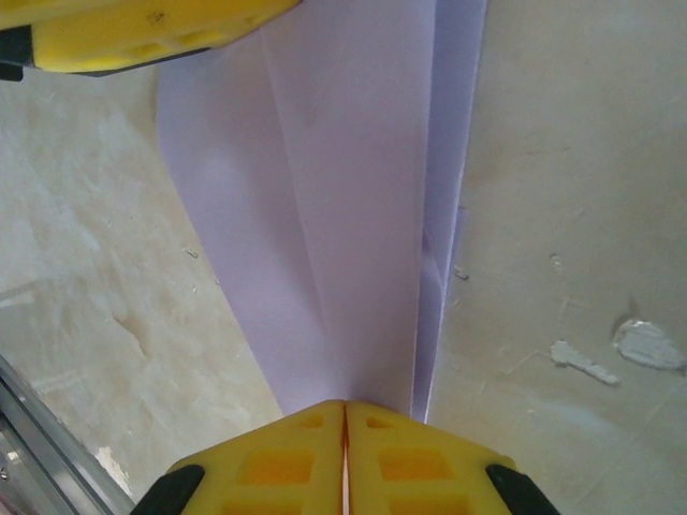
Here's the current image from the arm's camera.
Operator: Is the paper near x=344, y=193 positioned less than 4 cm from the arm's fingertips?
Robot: No.
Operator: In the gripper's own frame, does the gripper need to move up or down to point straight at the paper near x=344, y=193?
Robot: Up.
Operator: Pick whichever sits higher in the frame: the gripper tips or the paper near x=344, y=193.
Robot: The paper near x=344, y=193.
